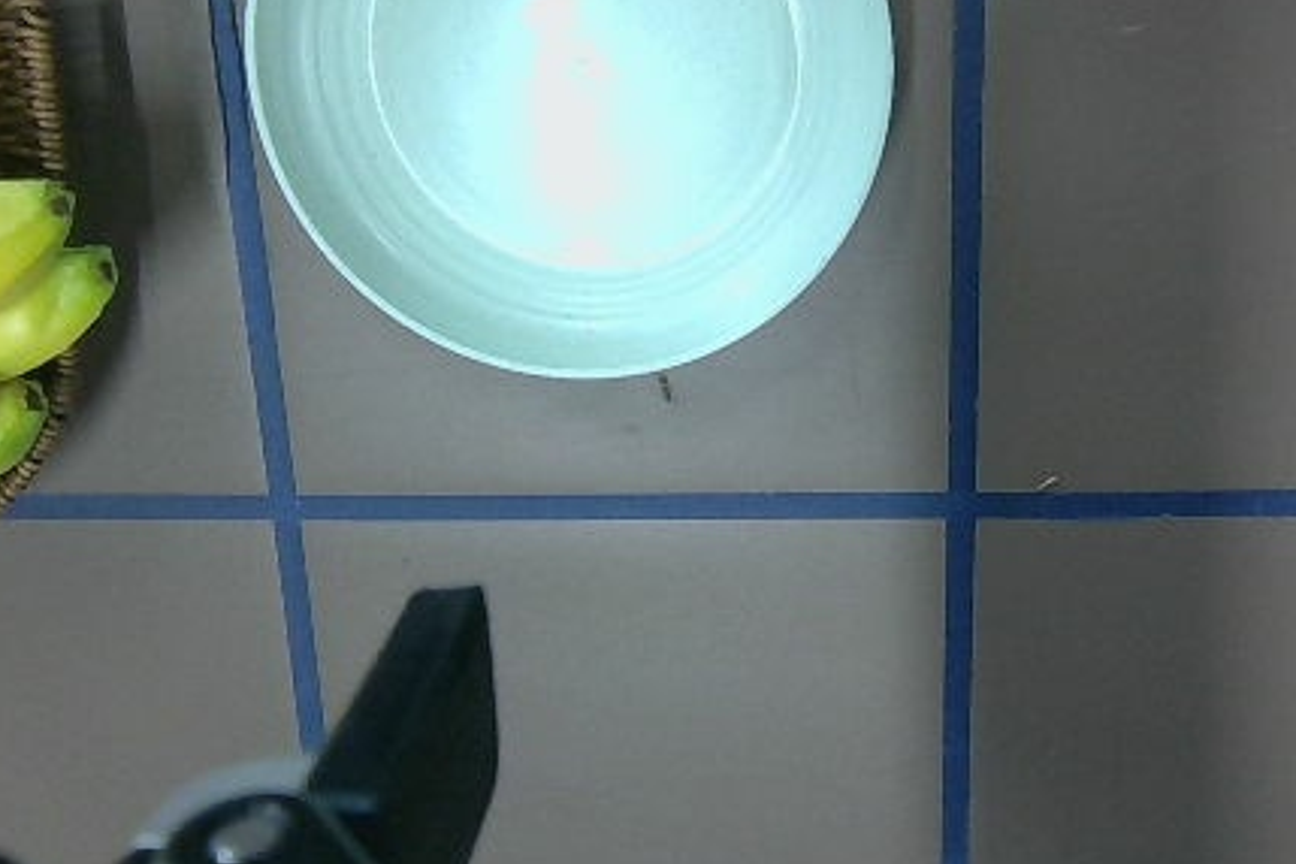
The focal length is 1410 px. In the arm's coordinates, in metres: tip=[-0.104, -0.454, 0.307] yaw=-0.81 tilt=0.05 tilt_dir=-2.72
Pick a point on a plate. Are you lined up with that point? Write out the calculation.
Plate: at (569, 67)
Going straight down, the gripper lands at: (885, 159)
Offset right in the image ~ -0.100 m
Offset up in the image ~ 0.029 m
Image right, in the arm's axes = (cos(yaw), sin(yaw)) = (cos(-0.81), sin(-0.81)) = (0.689, -0.724)
Image up, in the arm's axes = (-sin(yaw), cos(yaw)) = (0.724, 0.689)
Move = offset right * image right + offset up * image up = -0.100 * (0.689, -0.724) + 0.029 * (0.724, 0.689) = (-0.048, 0.092) m
Target = tip + move = (-0.104, -0.454) + (-0.048, 0.092) = (-0.152, -0.362) m
Length of the move = sqrt((-0.048)**2 + 0.092**2) = 0.104 m
Lined up (within 0.02 m)? 0.104 >= 0.02, so no
